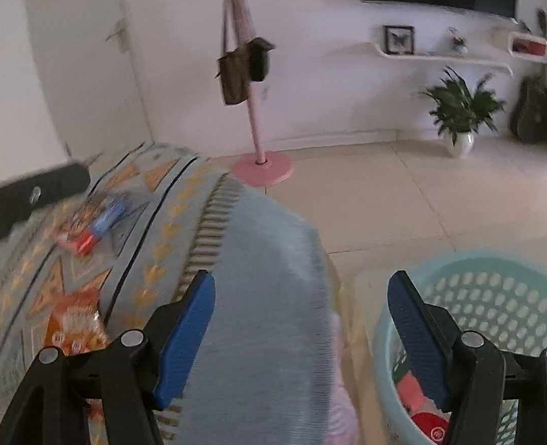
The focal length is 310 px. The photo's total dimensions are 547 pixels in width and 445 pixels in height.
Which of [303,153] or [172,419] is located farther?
[303,153]

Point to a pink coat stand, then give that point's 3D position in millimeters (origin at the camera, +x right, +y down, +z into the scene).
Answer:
(262, 166), at (-63, -315, 1736)

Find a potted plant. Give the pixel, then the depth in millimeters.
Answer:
(461, 115), 1379 millimeters

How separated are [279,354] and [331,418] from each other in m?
0.06

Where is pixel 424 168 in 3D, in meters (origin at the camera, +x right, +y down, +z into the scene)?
(0.834, -0.290, 1.559)

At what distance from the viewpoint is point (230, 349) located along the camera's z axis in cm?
19.7

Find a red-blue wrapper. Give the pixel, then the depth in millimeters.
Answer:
(96, 227), 301 millimeters

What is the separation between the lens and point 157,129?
181.0 centimetres

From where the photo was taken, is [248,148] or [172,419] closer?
[172,419]

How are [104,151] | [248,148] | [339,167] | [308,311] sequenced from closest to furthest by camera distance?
[308,311] < [104,151] < [339,167] < [248,148]

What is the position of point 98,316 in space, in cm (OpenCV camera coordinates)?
(-14.1, 7.6, 21.2)

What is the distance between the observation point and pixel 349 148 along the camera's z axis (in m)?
1.82

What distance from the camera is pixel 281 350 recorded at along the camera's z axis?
0.19 meters

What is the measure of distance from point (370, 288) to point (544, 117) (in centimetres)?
214.5

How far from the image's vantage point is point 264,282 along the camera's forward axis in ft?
0.78

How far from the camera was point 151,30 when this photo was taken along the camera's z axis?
4.606ft

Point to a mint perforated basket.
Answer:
(507,302)

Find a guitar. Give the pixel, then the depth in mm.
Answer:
(532, 110), 1485 mm

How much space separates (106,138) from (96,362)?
7.113ft

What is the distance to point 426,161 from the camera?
1.61 meters

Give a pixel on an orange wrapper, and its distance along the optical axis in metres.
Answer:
(75, 320), 0.210 metres

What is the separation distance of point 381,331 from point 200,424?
183 millimetres

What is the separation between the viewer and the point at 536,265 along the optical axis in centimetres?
27.0
